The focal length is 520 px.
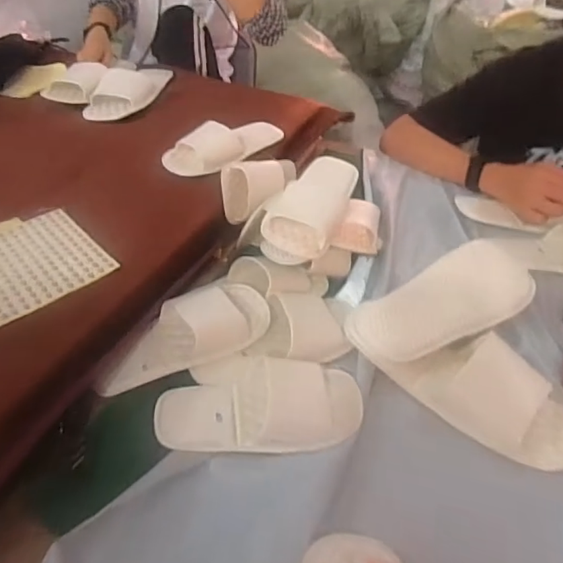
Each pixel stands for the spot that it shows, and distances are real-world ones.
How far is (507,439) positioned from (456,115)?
0.782m

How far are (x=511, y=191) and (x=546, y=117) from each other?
1.077ft

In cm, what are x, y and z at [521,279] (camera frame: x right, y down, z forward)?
(32.0, -0.8, 76.6)

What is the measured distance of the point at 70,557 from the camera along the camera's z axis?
0.471 metres

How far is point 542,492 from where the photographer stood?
591 mm

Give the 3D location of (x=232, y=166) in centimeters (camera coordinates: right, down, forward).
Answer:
(-7.5, -17.7, 77.7)

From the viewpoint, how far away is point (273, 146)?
898 millimetres

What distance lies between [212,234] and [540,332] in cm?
45.9

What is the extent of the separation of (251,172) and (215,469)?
0.427 meters

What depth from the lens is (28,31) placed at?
4.255ft

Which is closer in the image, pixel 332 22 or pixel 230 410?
pixel 230 410

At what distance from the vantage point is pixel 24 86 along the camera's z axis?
3.321 ft

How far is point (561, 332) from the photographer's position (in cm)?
77.7

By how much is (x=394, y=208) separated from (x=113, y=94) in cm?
56.8

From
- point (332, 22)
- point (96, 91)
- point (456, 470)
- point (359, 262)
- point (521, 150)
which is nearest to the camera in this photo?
point (456, 470)

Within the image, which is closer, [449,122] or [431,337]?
[431,337]

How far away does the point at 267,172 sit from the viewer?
0.802 metres

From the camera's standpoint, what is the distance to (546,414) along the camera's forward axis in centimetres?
65.6

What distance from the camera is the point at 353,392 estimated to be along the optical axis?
63.2cm

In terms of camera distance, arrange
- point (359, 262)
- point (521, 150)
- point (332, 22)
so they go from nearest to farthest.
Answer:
point (359, 262) < point (521, 150) < point (332, 22)

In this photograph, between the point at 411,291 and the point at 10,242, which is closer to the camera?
the point at 10,242

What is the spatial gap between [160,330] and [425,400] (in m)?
0.329

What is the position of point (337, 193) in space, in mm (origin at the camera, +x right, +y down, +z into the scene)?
(81, -131, 771)
